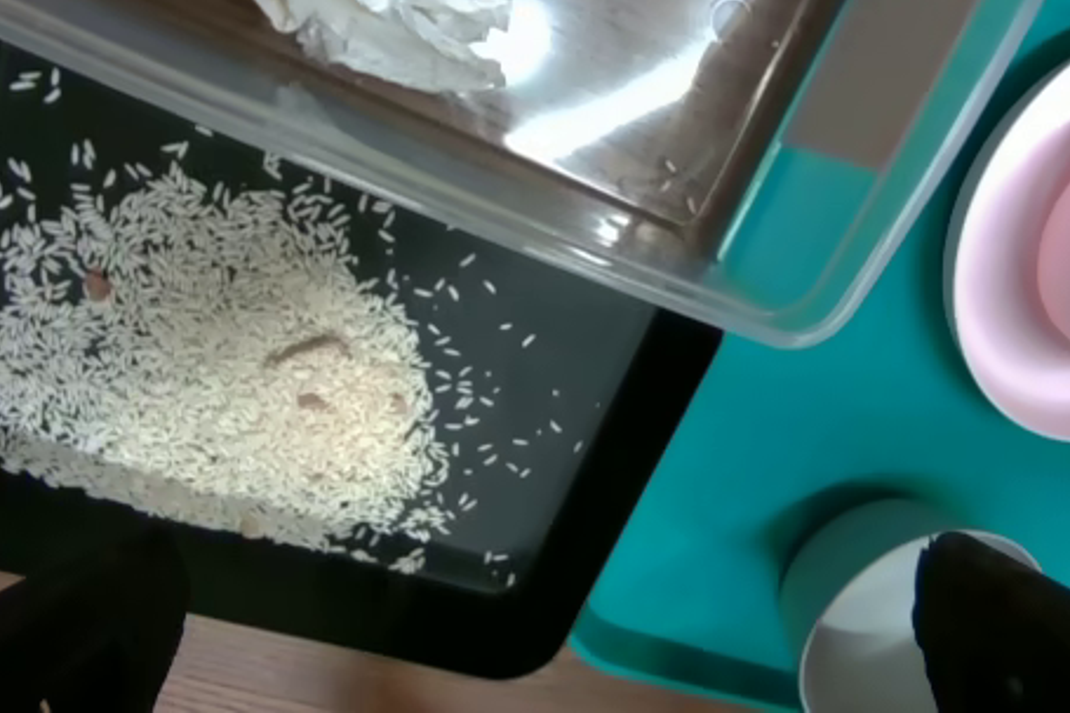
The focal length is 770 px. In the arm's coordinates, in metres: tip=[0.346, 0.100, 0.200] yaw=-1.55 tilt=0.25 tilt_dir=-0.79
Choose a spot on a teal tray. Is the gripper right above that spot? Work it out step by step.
Teal tray: pixel (852, 420)
Where the gripper would land: (455, 230)
Error right in the picture ≈ 0.176 m
Error up in the picture ≈ -0.093 m
Picture right, in the arm's axes = (cos(yaw), sin(yaw)) = (cos(-1.55), sin(-1.55)) = (0.021, -1.000)
Picture up, in the arm's axes = (-sin(yaw), cos(yaw)) = (1.000, 0.021)
Move = error right * picture right + error up * picture up = 0.176 * (0.021, -1.000) + (-0.093) * (1.000, 0.021) = (-0.089, -0.178) m
New position = tip + move = (0.346, 0.100) + (-0.089, -0.178) = (0.257, -0.078) m
Length of the move = sqrt((-0.089)^2 + (-0.178)^2) = 0.199 m
Lined up (within 0.02 m)? 0.199 >= 0.02, so no
